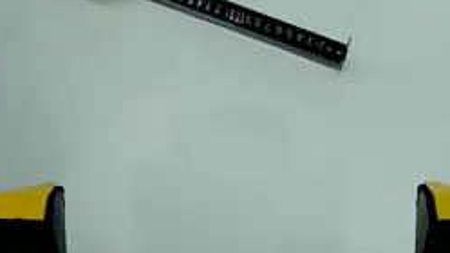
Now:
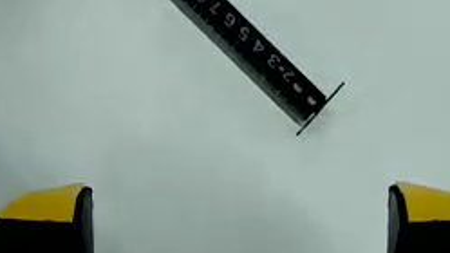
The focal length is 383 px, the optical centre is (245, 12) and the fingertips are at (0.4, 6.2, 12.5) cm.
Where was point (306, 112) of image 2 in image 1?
[337, 60]
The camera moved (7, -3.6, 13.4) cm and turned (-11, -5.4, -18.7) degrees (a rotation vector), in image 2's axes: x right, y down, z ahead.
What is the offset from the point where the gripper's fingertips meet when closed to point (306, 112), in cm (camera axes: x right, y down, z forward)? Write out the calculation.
Same point in image 1: (337, 60)
Lens distortion: small
With the camera's turn undone = (337, 60) rotated by (11, 5.4, 18.7) degrees = (365, 21)
Parallax in y = 21 − 112 = -91 px
Pixels from centre = 21 − 12 = 9 px
Depth = (focal length × move down − pixels from centre × move ahead) / parallax = (383 × (-3.6) − 9 × 13.4) / (-91) = (-1378.8 − 120.6) / (-91) = -1499.4 / (-91) = 16.5 cm
Right of the camera ≈ 2.7 cm
Down from the camera ≈ 4.5 cm
Offset = (right, down, depth) − fingertips = (2.7, 4.5, 16.5) − (0.4, 6.2, 12.5) = (2.3, -1.7, 4.0) cm
Would closing now pinch that exact spot? no
